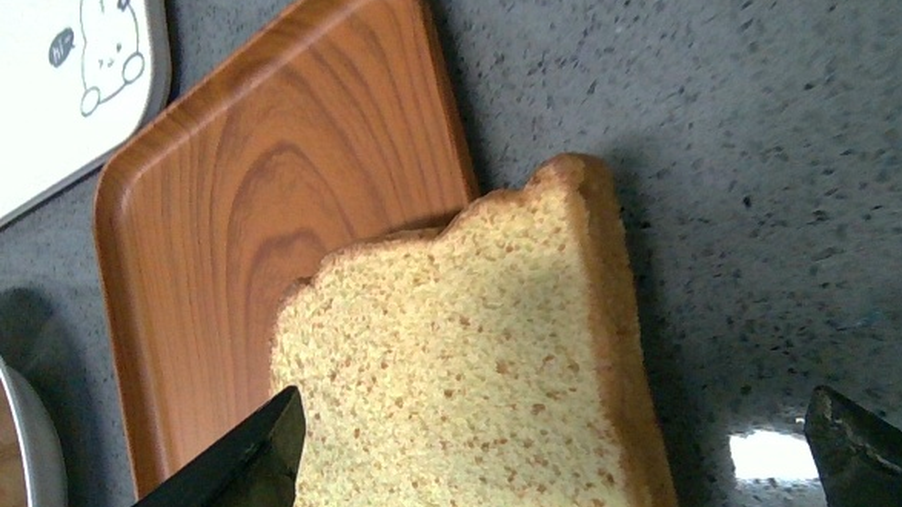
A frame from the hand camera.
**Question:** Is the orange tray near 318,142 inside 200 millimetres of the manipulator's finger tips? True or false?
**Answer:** True.

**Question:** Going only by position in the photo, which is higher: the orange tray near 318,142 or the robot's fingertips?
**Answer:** The orange tray near 318,142.

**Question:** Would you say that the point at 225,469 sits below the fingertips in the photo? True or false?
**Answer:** True.

